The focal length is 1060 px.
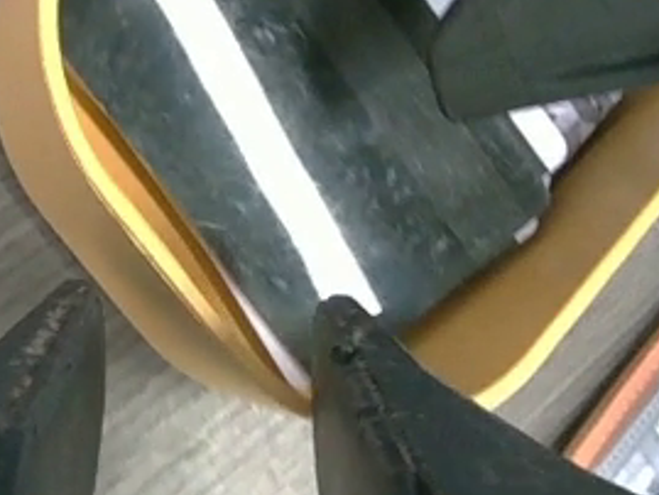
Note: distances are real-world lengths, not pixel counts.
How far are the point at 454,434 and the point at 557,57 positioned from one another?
69mm

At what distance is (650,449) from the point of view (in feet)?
0.752

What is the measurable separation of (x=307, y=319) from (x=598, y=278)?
47 mm

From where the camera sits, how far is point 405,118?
18.0cm

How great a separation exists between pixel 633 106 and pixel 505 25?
75 millimetres

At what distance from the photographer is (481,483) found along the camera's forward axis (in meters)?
0.081

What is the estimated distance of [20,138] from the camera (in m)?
0.146

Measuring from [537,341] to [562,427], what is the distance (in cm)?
6.6

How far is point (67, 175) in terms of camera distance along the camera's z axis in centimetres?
13.7

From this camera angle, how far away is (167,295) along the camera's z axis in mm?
141

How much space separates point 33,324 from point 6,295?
48mm

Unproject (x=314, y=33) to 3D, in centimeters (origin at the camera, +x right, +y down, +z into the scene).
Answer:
(-0.3, -3.5, 17.2)

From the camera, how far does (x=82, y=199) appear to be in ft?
0.451

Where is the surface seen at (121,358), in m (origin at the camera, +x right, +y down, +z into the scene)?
(-0.036, 0.019, 0.179)

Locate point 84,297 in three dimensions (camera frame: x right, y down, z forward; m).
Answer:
(-0.032, 0.007, 0.137)

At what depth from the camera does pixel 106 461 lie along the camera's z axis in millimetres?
177

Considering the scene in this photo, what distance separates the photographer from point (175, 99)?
0.533ft

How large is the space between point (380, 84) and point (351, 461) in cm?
8.9
